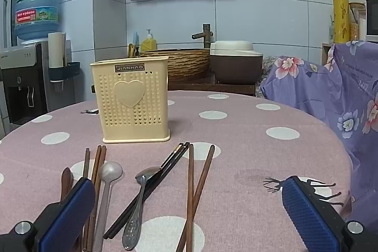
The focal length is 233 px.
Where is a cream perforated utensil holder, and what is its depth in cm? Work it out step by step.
Location: (135, 103)
Edges: (97, 100), (167, 99)
Span in pixels = √((167 − 97)² + (100 − 99)²) = 70 px
Actual span ≈ 13.1 cm
Depth = focal length × actual span ÷ span in pixels = 233 × 13.1 ÷ 70 = 43.6 cm
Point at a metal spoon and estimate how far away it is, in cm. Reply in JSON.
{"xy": [139, 205], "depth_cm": 25.0}
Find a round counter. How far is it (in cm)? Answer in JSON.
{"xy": [294, 156], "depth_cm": 35.6}
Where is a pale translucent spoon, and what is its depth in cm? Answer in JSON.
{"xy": [106, 194], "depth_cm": 27.5}
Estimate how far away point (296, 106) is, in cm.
87.3
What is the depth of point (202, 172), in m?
0.324
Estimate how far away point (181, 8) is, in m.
1.357
